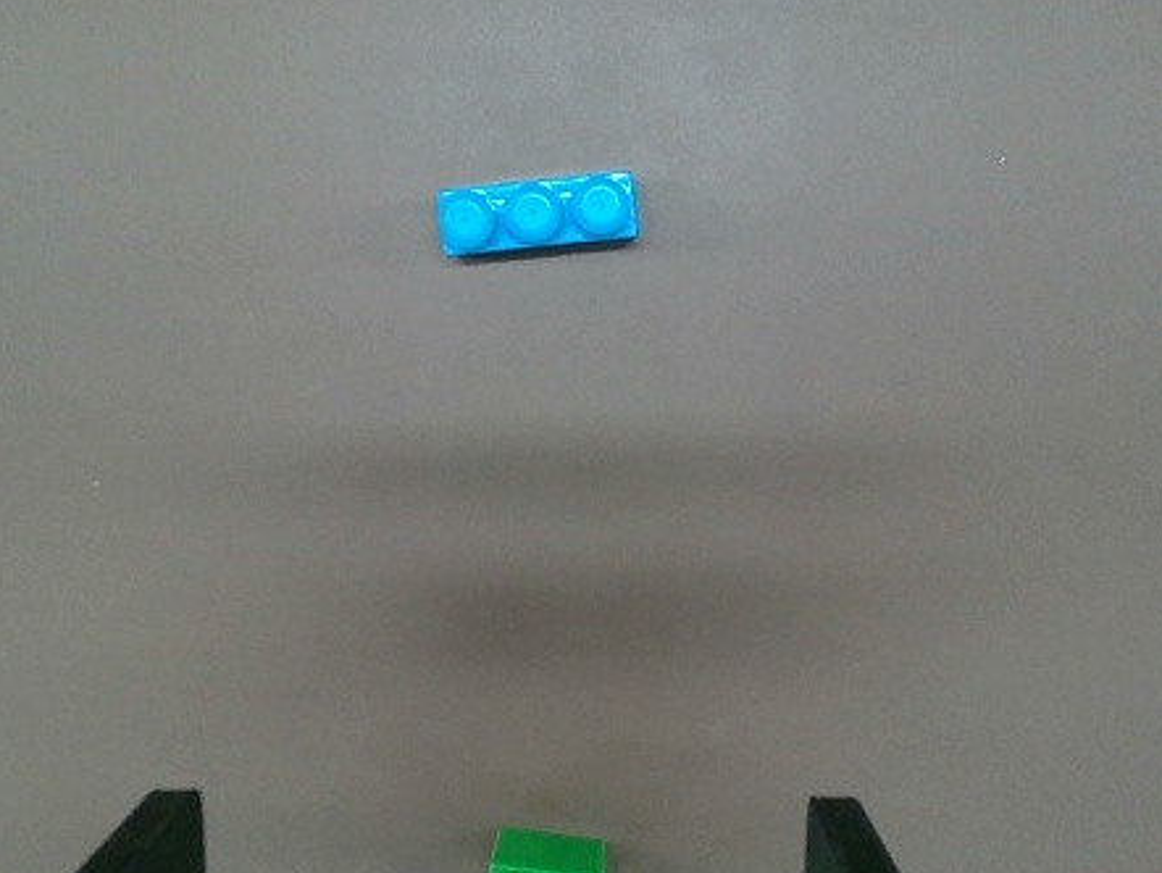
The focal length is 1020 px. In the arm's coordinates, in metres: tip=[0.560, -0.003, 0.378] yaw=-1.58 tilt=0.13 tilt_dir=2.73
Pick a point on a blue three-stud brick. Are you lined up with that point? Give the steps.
Blue three-stud brick: at (561, 211)
Going straight down, the gripper lands at: (591, 400)
Error right in the image ≈ -0.011 m
Error up in the image ≈ 0.098 m
Image right, in the arm's axes = (cos(yaw), sin(yaw)) = (cos(-1.58), sin(-1.58)) = (-0.009, -1.000)
Image up, in the arm's axes = (-sin(yaw), cos(yaw)) = (1.000, -0.009)
Move = error right × image right + error up × image up = -0.011 × (-0.009, -1.000) + 0.098 × (1.000, -0.009) = (0.098, 0.010) m
New position = tip + move = (0.560, -0.003) + (0.098, 0.010) = (0.658, 0.007) m
Length of the move = √(0.098² + 0.010²) = 0.099 m
Lined up (within 0.02 m)? 0.099 ≥ 0.02, so no
